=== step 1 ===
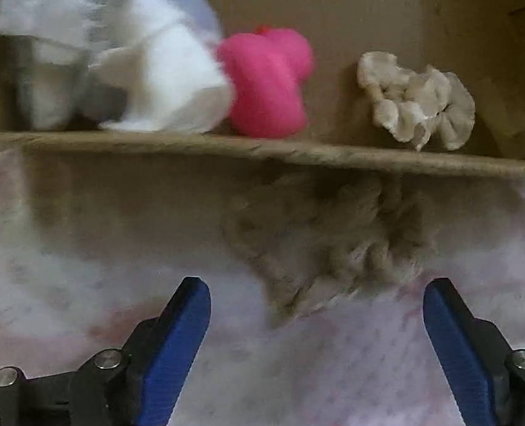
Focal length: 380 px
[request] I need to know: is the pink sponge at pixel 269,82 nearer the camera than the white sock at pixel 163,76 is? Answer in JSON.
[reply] {"estimate": false}
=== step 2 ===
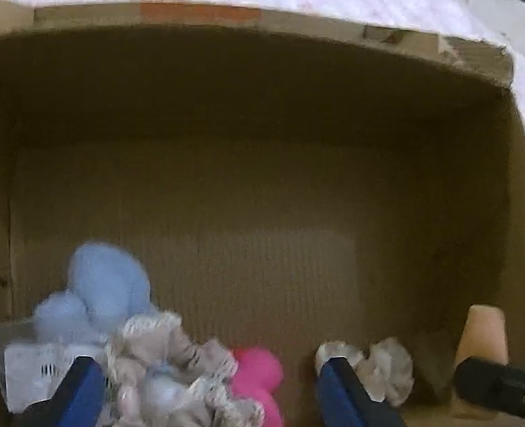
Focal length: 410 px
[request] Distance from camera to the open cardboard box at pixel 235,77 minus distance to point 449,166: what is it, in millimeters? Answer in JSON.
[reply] {"estimate_mm": -70}
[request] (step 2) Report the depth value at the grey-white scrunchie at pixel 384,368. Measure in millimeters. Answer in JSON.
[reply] {"estimate_mm": 215}
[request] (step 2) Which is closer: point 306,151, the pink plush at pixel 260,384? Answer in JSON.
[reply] {"estimate": "pink plush at pixel 260,384"}
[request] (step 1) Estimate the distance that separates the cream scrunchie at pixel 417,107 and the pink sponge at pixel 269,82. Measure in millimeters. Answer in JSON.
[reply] {"estimate_mm": 66}
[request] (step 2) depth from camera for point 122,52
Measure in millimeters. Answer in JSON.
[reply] {"estimate_mm": 150}
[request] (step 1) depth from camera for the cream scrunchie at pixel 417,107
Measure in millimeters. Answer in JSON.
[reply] {"estimate_mm": 150}
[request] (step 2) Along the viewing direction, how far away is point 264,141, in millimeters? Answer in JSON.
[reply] {"estimate_mm": 253}
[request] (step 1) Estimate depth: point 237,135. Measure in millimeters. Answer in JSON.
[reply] {"estimate_mm": 156}
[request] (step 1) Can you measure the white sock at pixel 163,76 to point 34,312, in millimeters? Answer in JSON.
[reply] {"estimate_mm": 108}
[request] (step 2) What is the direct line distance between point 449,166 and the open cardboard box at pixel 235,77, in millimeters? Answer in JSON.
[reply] {"estimate_mm": 156}
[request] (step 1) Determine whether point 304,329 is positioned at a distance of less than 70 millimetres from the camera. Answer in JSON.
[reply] {"estimate": false}
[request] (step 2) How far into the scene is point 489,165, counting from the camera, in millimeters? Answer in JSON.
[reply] {"estimate_mm": 220}
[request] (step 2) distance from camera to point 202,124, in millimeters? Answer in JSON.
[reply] {"estimate_mm": 223}
